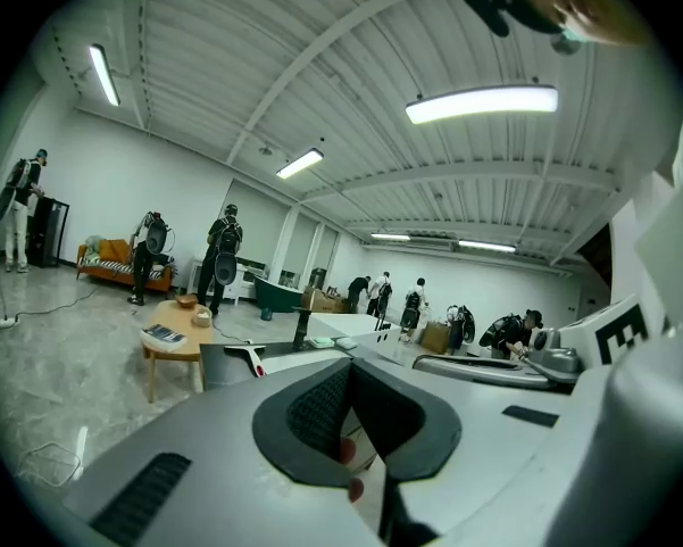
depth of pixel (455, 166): 171 cm.
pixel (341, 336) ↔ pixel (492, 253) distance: 432 cm.
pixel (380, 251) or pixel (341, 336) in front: Pixel (341, 336).
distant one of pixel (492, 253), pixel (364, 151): Pixel (492, 253).
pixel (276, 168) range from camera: 307 cm.
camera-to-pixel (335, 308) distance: 475 cm.
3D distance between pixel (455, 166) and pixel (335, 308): 415 cm.
